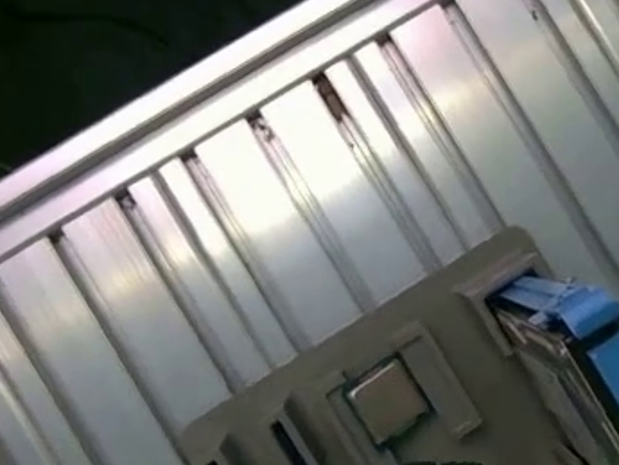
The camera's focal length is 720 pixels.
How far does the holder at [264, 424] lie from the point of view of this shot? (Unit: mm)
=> 348 millimetres
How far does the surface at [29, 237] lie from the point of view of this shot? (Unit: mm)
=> 389 millimetres
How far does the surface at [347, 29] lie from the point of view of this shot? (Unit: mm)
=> 377 millimetres
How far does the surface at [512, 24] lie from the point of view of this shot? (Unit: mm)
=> 371 millimetres
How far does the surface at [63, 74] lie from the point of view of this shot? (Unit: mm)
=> 1242 millimetres
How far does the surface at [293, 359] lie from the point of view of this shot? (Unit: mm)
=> 369 millimetres
